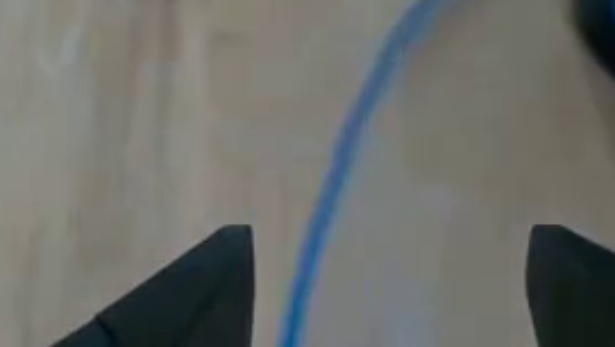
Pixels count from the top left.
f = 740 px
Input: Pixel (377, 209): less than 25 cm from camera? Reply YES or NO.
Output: YES
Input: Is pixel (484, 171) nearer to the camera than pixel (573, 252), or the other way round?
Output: That would be pixel (573, 252).
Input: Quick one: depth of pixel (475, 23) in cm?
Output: Estimated at 17.6 cm.
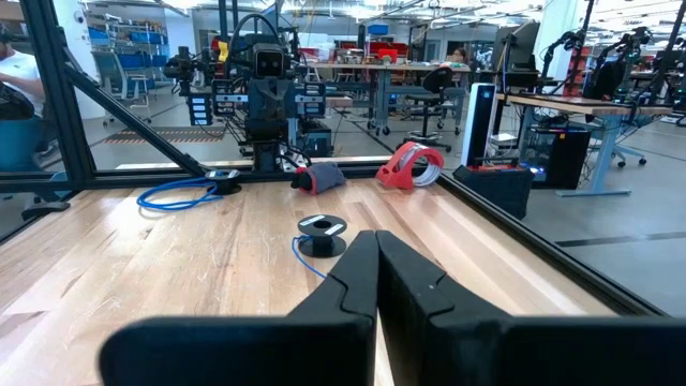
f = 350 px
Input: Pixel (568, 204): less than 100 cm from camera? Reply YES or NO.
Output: NO
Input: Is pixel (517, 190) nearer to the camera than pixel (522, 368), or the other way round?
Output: That would be pixel (522, 368).
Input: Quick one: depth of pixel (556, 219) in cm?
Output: Estimated at 230.7 cm.
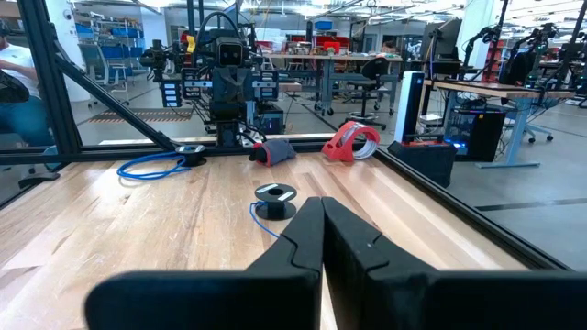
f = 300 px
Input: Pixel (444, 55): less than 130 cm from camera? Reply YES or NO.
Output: NO
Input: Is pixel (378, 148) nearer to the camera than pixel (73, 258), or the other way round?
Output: That would be pixel (73, 258).
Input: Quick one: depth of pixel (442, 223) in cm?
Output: Estimated at 43.1 cm.
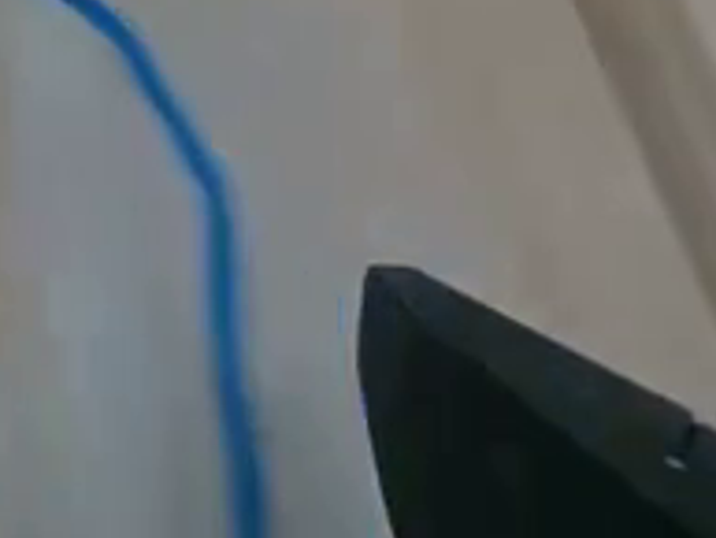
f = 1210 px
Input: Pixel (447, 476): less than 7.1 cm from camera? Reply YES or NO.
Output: NO
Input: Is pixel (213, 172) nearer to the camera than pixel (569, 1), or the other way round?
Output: That would be pixel (213, 172).
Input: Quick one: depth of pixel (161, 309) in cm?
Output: Estimated at 12.7 cm.
